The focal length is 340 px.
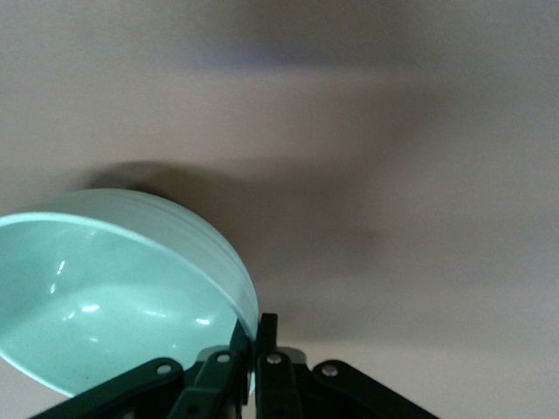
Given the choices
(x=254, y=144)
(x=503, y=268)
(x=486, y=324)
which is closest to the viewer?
(x=254, y=144)

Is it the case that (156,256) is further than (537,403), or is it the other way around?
(537,403)

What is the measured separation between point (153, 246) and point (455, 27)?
0.126 metres

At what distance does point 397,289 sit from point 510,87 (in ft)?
0.362

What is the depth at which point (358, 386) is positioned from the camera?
0.334ft

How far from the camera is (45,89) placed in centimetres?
14.0

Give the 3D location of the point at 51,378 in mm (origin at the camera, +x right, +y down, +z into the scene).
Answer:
(-116, 85, 169)

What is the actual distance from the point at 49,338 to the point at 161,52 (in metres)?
0.151

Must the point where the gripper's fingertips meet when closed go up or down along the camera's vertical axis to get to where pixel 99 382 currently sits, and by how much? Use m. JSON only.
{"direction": "down", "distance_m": 0.034}

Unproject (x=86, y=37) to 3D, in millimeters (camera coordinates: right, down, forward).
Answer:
(-74, -66, 127)

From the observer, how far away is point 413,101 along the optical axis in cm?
12.8

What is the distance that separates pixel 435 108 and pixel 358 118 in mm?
29

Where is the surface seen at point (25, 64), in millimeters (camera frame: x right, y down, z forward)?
(-103, -59, 135)

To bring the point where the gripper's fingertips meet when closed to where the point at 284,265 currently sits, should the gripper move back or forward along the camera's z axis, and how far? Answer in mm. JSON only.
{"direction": "forward", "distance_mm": 20}

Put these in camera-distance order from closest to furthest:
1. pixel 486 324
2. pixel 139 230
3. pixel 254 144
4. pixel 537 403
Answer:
pixel 139 230 < pixel 254 144 < pixel 486 324 < pixel 537 403

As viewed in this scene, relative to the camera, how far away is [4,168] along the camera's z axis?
6.51 inches

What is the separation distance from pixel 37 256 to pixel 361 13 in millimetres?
170

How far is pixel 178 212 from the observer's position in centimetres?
13.9

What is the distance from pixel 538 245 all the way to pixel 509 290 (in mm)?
31

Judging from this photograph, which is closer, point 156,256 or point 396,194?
point 396,194

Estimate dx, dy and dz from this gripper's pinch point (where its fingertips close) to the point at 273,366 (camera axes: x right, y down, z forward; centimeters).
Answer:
(0.8, -0.7, -5.0)

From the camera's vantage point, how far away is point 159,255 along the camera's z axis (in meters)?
0.172

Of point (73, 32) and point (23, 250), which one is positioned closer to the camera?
point (73, 32)

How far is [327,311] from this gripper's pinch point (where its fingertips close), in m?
0.054

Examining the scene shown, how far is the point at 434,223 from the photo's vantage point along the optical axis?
0.520ft

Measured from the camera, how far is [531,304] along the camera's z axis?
0.596ft

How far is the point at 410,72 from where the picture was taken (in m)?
0.122
